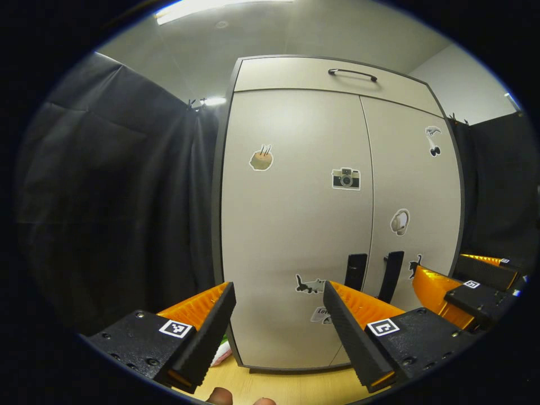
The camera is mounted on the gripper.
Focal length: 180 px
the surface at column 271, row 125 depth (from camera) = 284 mm.
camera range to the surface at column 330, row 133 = 272 mm.
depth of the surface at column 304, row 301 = 274 mm.
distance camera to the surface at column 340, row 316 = 89 mm.
